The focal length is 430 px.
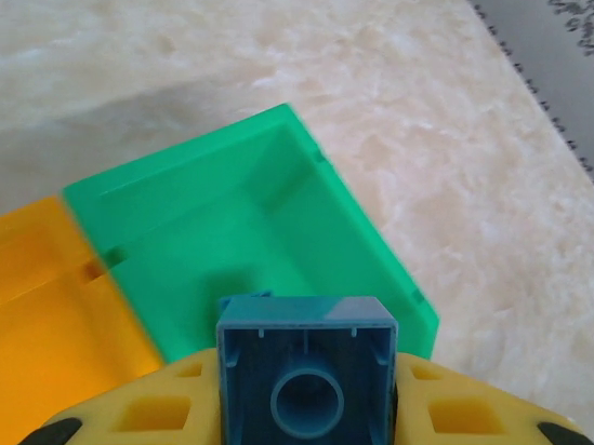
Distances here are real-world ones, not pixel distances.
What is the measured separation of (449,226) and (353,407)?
0.301 m

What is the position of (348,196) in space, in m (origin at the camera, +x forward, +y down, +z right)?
(0.224, -0.014, 0.027)

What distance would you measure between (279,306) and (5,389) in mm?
193

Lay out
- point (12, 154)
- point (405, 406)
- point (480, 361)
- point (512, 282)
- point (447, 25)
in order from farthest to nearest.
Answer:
point (447, 25)
point (512, 282)
point (480, 361)
point (12, 154)
point (405, 406)

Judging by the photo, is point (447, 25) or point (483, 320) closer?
point (483, 320)

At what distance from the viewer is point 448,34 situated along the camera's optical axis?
451 mm

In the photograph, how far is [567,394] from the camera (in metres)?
0.338

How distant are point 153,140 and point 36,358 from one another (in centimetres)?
14.2

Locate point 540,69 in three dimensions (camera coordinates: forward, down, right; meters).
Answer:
(0.516, -0.190, 0.302)

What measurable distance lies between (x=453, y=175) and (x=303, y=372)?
34.4cm

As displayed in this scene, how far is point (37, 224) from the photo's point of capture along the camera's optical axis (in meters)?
0.164

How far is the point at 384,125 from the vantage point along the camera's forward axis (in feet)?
1.194

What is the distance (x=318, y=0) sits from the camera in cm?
38.9

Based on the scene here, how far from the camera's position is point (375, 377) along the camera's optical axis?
0.246 ft

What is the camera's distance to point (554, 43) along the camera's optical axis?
0.493 metres

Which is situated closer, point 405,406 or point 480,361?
point 405,406

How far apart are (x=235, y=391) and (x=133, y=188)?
13.9cm

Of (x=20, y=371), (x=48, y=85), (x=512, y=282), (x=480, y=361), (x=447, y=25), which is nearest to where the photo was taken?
(x=20, y=371)

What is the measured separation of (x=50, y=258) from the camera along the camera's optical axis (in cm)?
19.8

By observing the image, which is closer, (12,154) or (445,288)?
(12,154)

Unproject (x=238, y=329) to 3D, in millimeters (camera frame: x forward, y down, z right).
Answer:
(71, 18, -10)

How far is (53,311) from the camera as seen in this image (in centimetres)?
22.0
